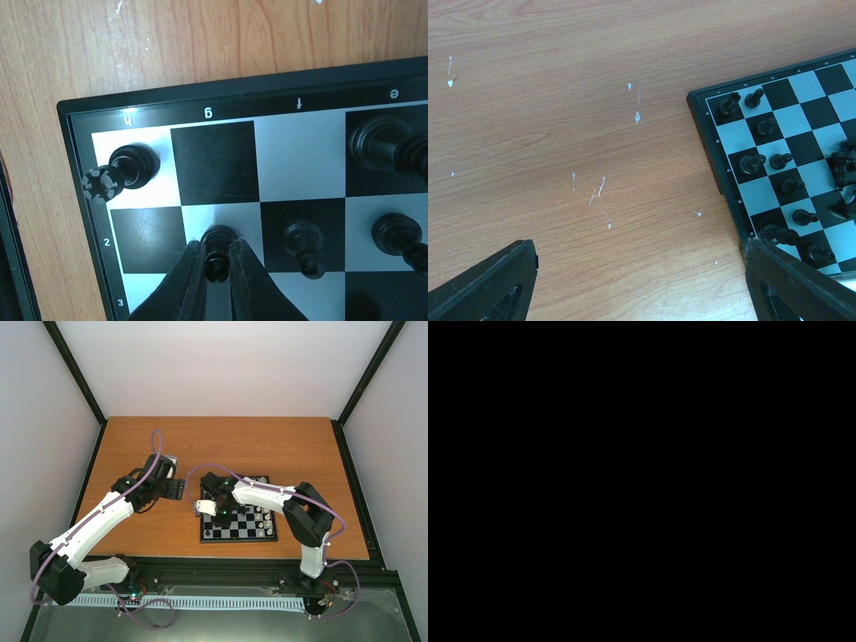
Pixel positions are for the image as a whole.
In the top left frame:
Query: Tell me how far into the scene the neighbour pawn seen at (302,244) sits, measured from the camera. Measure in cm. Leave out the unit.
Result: 9.1
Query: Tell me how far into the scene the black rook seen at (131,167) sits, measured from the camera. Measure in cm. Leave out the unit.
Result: 9.4
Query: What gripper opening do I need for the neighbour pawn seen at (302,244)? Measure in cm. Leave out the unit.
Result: 2.0
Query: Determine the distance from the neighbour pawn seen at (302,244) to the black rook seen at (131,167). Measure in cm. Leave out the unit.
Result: 6.6
